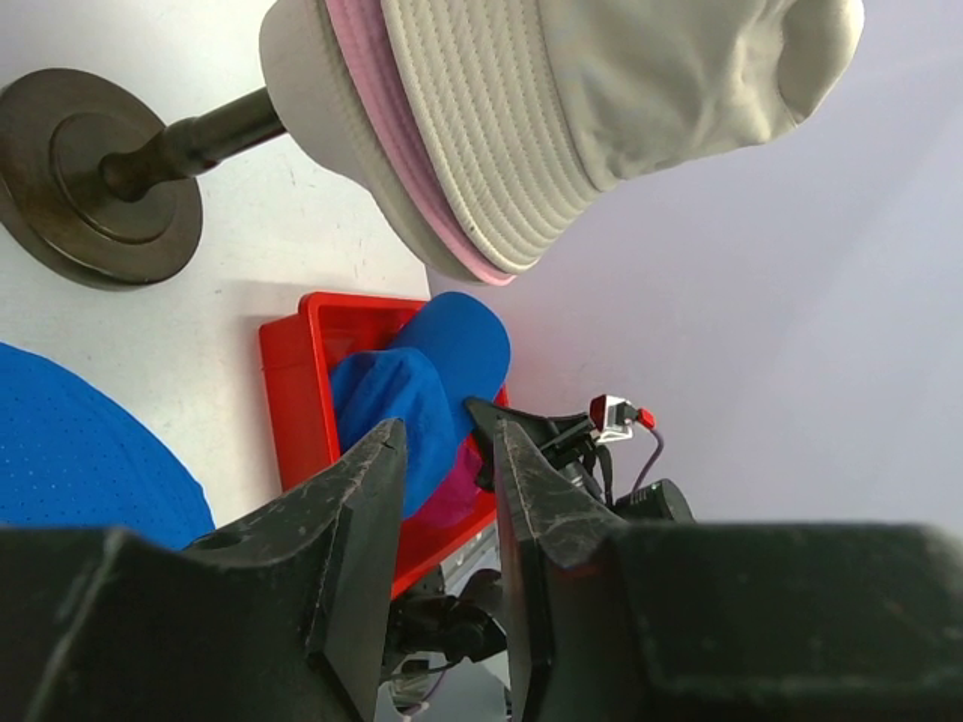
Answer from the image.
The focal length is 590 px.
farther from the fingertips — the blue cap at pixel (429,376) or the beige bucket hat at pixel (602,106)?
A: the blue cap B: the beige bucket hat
A
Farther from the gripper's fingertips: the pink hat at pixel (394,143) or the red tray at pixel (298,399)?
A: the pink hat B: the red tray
B
